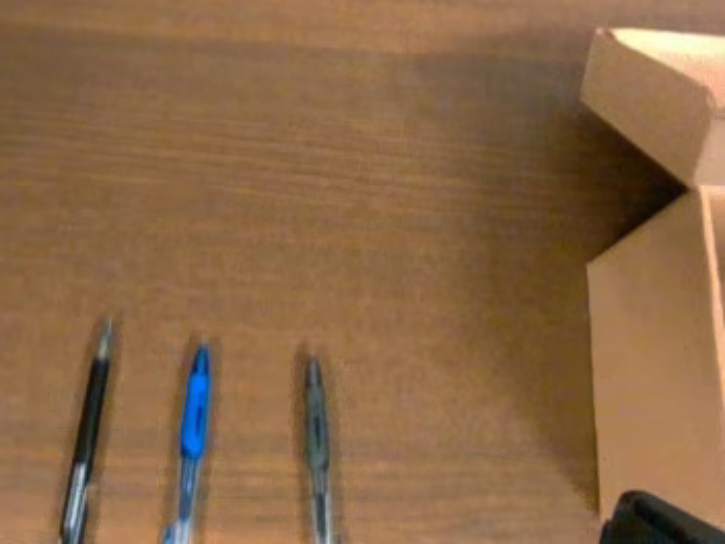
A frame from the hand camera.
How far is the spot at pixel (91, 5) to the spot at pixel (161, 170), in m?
0.126 metres.
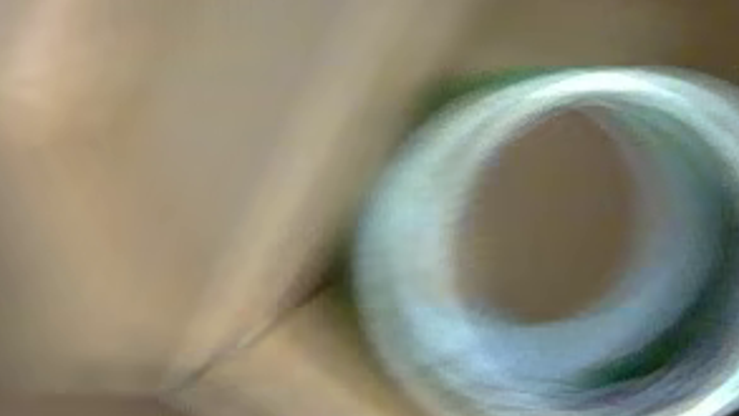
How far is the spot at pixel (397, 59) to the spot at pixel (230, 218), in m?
0.082 metres.
